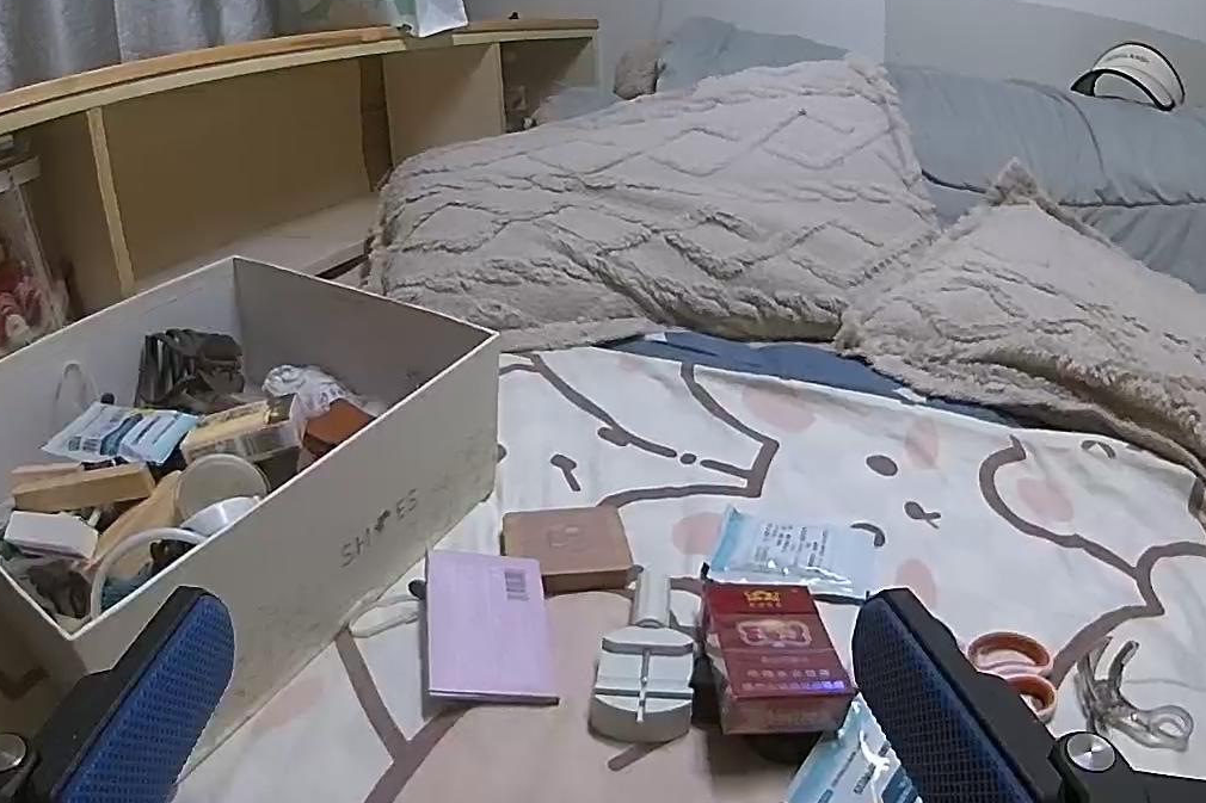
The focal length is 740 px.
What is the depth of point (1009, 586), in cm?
36.8
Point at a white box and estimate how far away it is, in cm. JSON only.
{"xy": [357, 518], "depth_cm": 36.7}
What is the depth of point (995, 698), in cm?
7.4
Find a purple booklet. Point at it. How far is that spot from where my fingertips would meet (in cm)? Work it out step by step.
Where the fingertips would meet: at (551, 588), depth ≈ 12.9 cm
Purple booklet: at (490, 647), depth ≈ 35.3 cm
Ahead = object depth - fingertip depth = 35.3 - 12.9 = 22.4 cm
Right of the fingertips ≈ -2.9 cm
Down from the fingertips ≈ 9.5 cm
Straight-line distance = √(ahead² + right² + down²) = √(22.4² + (-2.9)² + 9.5²) = 24.5 cm
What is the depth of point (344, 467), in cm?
34.5
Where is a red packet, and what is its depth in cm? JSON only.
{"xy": [775, 658], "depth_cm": 29.9}
